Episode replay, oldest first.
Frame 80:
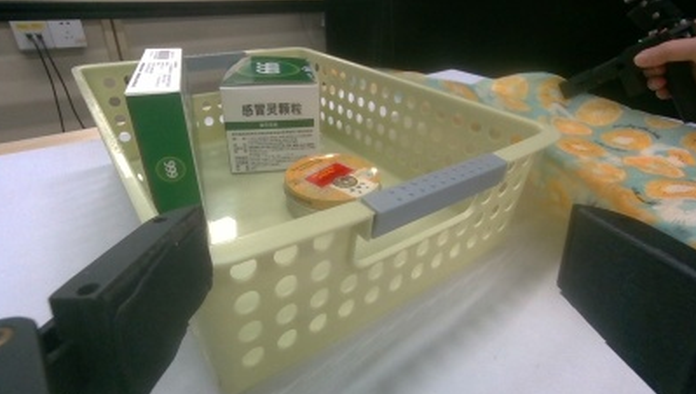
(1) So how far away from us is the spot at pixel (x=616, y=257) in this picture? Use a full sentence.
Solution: From where the picture was taken, the spot at pixel (x=616, y=257) is about 73 mm away.
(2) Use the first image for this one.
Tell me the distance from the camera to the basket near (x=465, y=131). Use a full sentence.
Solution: The distance from the camera to the basket near (x=465, y=131) is 258 mm.
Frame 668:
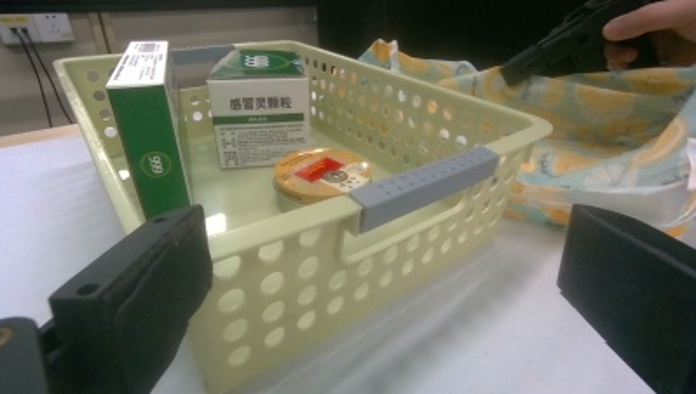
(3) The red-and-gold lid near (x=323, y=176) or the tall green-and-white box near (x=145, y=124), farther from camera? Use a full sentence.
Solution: Looking at the red-and-gold lid near (x=323, y=176) and the tall green-and-white box near (x=145, y=124), the one further back is the red-and-gold lid.
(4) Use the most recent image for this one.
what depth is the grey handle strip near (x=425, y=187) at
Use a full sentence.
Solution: The camera is separated from the grey handle strip near (x=425, y=187) by 142 mm.
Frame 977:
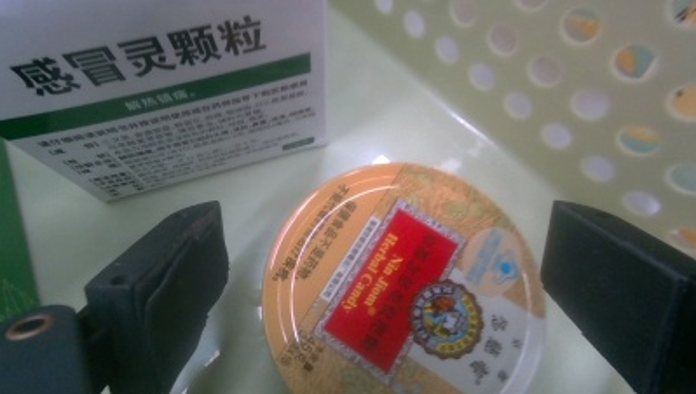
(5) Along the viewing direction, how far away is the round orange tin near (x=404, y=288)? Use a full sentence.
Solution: The depth at the round orange tin near (x=404, y=288) is 92 mm.
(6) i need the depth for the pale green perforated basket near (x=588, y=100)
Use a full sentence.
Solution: The picture puts the pale green perforated basket near (x=588, y=100) at a depth of 101 mm.
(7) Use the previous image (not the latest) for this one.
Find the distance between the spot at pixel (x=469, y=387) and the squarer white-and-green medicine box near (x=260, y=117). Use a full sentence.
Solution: A string stretched from the spot at pixel (x=469, y=387) to the squarer white-and-green medicine box near (x=260, y=117) would measure 232 mm.
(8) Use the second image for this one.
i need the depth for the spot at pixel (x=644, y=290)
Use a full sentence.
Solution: The estimated depth of the spot at pixel (x=644, y=290) from the camera is 67 mm.
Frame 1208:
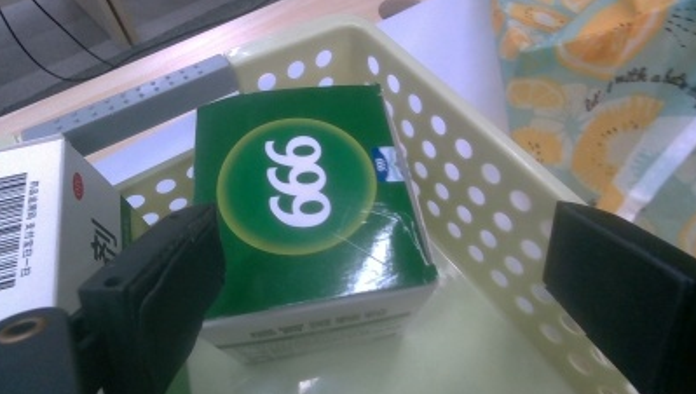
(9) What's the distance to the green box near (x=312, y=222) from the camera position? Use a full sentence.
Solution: The green box near (x=312, y=222) lies at roughly 122 mm from the camera.
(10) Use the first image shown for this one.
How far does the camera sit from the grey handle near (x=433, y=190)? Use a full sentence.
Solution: The estimated depth of the grey handle near (x=433, y=190) from the camera is 144 mm.
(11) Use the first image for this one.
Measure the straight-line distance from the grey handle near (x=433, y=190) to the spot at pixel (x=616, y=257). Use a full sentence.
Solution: The straight-line distance between the grey handle near (x=433, y=190) and the spot at pixel (x=616, y=257) is 75 mm.
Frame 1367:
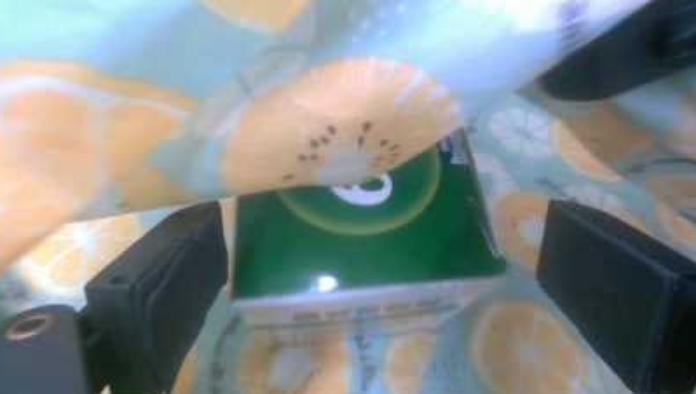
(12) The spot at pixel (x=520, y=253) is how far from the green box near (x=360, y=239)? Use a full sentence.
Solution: The 3D distance between the green box near (x=360, y=239) and the spot at pixel (x=520, y=253) comes to 120 mm.
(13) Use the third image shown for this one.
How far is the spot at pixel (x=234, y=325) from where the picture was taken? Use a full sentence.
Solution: From the lens, the spot at pixel (x=234, y=325) is about 109 mm away.
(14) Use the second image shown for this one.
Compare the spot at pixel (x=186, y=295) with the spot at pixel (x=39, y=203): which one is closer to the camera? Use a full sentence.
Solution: Between the spot at pixel (x=186, y=295) and the spot at pixel (x=39, y=203), the one more in the foreground is the spot at pixel (x=186, y=295).
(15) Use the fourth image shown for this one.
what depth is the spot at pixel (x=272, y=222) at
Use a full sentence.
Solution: The spot at pixel (x=272, y=222) lies at roughly 122 mm from the camera.
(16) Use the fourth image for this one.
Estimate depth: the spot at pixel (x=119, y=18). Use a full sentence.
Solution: From where the picture was taken, the spot at pixel (x=119, y=18) is about 1200 mm away.
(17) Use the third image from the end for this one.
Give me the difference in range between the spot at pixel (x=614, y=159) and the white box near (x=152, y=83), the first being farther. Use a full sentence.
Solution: The extra depth of the spot at pixel (x=614, y=159) over the white box near (x=152, y=83) is 26 mm.
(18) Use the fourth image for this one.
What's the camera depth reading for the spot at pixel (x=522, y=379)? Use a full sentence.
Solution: The spot at pixel (x=522, y=379) has a depth from the camera of 170 mm.
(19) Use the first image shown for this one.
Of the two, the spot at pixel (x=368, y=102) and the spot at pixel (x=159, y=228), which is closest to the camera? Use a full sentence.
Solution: Of the spot at pixel (x=368, y=102) and the spot at pixel (x=159, y=228), the shallower in depth is the spot at pixel (x=159, y=228).
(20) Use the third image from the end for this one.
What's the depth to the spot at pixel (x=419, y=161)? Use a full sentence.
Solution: The distance between the lens and the spot at pixel (x=419, y=161) is 133 mm.
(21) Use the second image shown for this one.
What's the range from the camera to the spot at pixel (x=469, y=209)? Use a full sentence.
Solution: The distance between the lens and the spot at pixel (x=469, y=209) is 201 mm.
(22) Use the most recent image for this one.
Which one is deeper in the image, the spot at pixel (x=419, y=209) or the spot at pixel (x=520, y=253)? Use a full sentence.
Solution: Out of the spot at pixel (x=520, y=253) and the spot at pixel (x=419, y=209), the one further from the camera is the spot at pixel (x=520, y=253).
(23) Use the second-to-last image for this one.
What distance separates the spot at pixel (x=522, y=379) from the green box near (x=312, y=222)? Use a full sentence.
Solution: The spot at pixel (x=522, y=379) and the green box near (x=312, y=222) are 125 mm apart.
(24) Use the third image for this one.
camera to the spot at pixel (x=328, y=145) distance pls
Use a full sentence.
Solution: From the lens, the spot at pixel (x=328, y=145) is about 133 mm away.
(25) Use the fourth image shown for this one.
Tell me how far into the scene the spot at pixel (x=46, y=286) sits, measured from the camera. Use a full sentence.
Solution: Seen from the camera, the spot at pixel (x=46, y=286) lies at a depth of 92 mm.
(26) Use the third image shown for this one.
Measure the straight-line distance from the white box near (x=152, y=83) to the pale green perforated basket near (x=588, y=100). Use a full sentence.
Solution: Taking depth into account, the white box near (x=152, y=83) and the pale green perforated basket near (x=588, y=100) are 108 mm apart.
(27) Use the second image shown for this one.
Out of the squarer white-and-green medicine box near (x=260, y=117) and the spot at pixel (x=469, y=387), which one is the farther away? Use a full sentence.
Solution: Of the squarer white-and-green medicine box near (x=260, y=117) and the spot at pixel (x=469, y=387), the camera is farther from the squarer white-and-green medicine box near (x=260, y=117).
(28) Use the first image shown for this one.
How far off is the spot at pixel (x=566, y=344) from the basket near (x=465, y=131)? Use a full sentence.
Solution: The distance of the basket near (x=465, y=131) from the spot at pixel (x=566, y=344) is about 140 mm.
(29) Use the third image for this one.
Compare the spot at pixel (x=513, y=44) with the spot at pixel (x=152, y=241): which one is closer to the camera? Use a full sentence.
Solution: Between the spot at pixel (x=152, y=241) and the spot at pixel (x=513, y=44), the nearer to the camera turns out to be the spot at pixel (x=152, y=241).
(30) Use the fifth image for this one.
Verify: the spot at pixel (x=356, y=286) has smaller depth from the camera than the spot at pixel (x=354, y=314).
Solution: Yes
